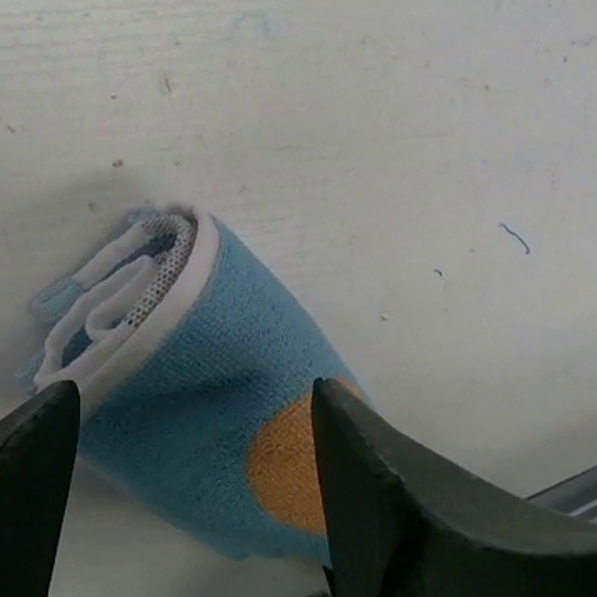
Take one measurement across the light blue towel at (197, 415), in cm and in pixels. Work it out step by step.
True size: about 7.1 cm
Endpoints: (119, 485), (309, 316)
Size in the image = sqrt((309 - 119)^2 + (485 - 316)^2) = 254 px
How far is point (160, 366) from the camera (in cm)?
15.9
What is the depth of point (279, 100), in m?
0.22
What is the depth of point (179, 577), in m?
0.24
